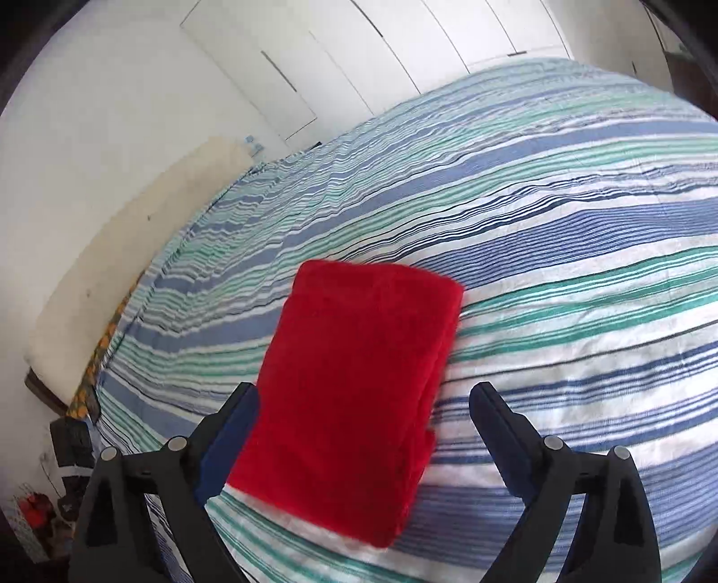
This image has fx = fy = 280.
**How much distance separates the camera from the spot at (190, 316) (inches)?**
25.4

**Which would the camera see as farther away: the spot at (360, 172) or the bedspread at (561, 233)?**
spot at (360, 172)

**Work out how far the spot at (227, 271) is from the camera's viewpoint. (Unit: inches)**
26.9

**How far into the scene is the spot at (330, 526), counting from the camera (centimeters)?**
13.9

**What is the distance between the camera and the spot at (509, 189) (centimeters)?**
25.0

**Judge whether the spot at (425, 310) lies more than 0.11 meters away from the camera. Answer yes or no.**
yes

